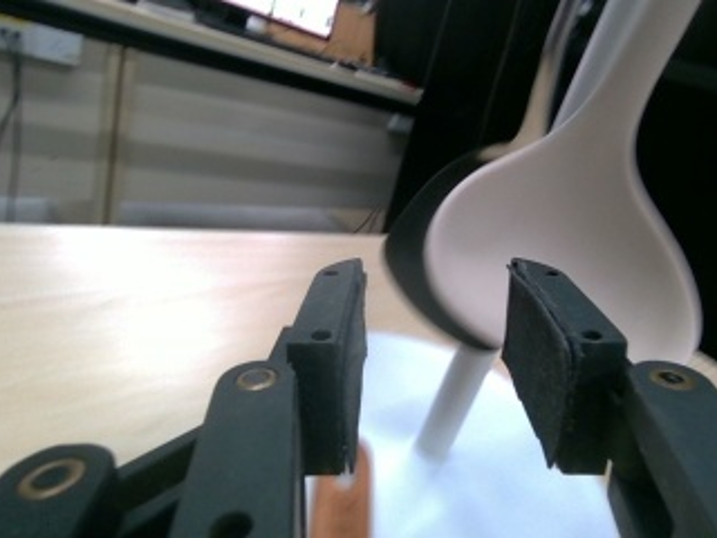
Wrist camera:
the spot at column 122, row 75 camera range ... 48 in.
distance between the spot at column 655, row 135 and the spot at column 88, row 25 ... 48 in.
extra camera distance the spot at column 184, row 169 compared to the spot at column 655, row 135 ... 11 in.
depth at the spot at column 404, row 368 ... 13 in.
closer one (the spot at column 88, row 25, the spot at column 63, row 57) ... The spot at column 88, row 25.
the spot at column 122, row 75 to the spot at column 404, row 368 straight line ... 47 in.
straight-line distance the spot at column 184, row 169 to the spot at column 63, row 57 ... 16 in.
